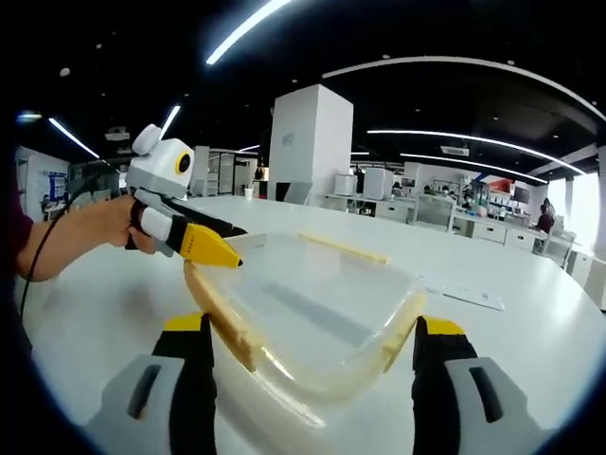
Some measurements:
Order the surface at (215,180) and the surface at (168,279) by distance to the camera: which is closest? -> The surface at (168,279)
how far is it the surface at (472,334) to the surface at (169,169)
No need to be exact. Don't use digits. -> Thirty-eight centimetres
What's the depth to the surface at (472,334)? No need to be exact. Don't use digits. -> Sixteen centimetres
Of the surface at (169,169) and the surface at (225,74), which lies nearer to the camera? -> The surface at (169,169)
